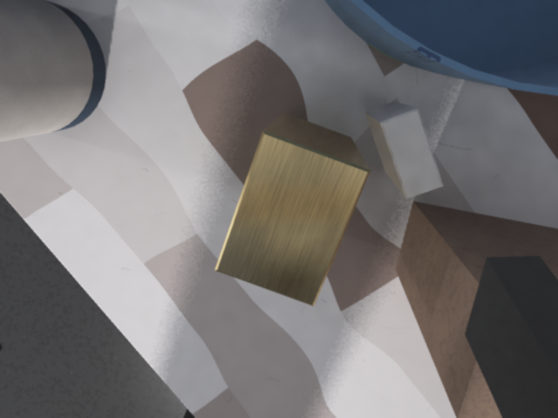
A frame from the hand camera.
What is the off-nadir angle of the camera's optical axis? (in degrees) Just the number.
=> 15
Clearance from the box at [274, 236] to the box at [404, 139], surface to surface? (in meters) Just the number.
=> 0.01
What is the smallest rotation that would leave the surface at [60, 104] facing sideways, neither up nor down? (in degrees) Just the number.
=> 0
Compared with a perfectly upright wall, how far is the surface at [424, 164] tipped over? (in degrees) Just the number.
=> 90
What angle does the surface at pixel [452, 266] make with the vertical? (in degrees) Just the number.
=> 0
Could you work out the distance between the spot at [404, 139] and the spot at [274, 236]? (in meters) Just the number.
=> 0.06
